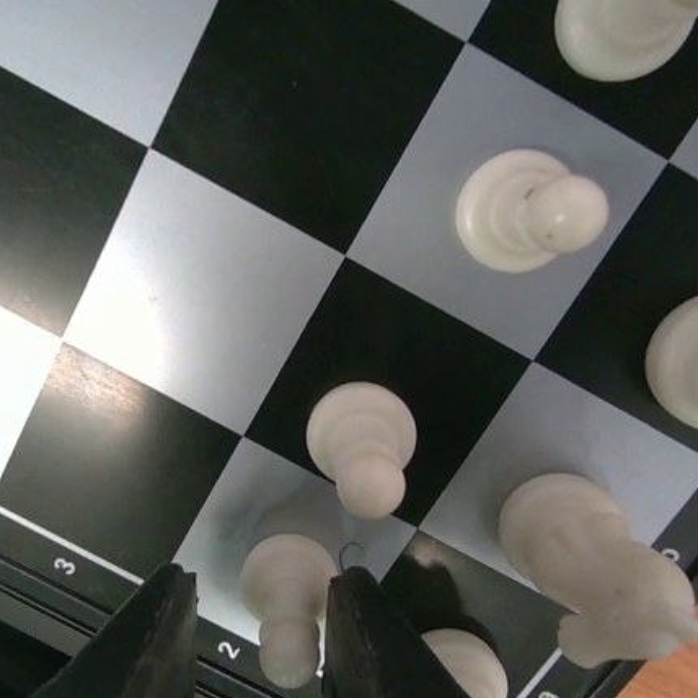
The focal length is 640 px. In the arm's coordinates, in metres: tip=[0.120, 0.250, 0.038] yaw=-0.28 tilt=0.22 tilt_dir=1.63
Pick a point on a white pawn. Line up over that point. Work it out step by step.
White pawn: at (291, 596)
Where the gripper would land: (267, 603)
Offset right in the picture ~ 0.004 m
Offset up in the picture ~ 0.002 m
Picture right, in the arm's axes = (cos(yaw), sin(yaw)) = (cos(-0.28), sin(-0.28)) = (0.961, -0.276)
Picture up, in the arm's axes = (-sin(yaw), cos(yaw)) = (0.276, 0.961)
Move = offset right * picture right + offset up * picture up = 0.004 * (0.961, -0.276) + 0.002 * (0.276, 0.961) = (0.004, 0.001) m
Goal = tip + move = (0.120, 0.250) + (0.004, 0.001) = (0.124, 0.251) m
Distance to move = sqrt(0.004**2 + 0.001**2) = 0.004 m
Already lined up (within 0.02 m)? 0.004 < 0.02, so yes
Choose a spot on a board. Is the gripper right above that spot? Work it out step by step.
Board: at (203, 287)
Where the gripper would land: (267, 603)
Offset right in the picture ~ -0.010 m
Offset up in the picture ~ 0.046 m
Picture right, in the arm's axes = (cos(yaw), sin(yaw)) = (cos(-0.28), sin(-0.28)) = (0.961, -0.276)
Picture up, in the arm's axes = (-sin(yaw), cos(yaw)) = (0.276, 0.961)
Move = offset right * picture right + offset up * picture up = -0.010 * (0.961, -0.276) + 0.046 * (0.276, 0.961) = (0.003, 0.047) m
Goal = tip + move = (0.120, 0.250) + (0.003, 0.047) = (0.123, 0.297) m
Distance to move = sqrt(0.003**2 + 0.047**2) = 0.047 m
Lined up (within 0.02 m)? 0.047 >= 0.02, so no
